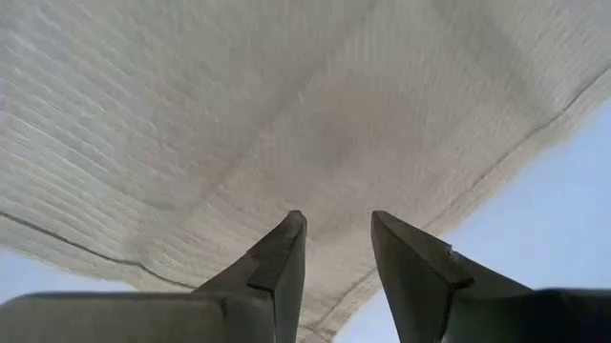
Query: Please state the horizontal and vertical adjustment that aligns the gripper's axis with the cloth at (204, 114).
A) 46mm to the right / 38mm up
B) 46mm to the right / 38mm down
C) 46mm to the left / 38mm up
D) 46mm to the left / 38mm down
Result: C)
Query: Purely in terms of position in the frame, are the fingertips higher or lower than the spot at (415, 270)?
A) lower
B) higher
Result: B)
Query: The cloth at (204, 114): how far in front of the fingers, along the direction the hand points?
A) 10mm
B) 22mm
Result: A)
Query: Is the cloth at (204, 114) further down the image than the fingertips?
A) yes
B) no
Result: B)
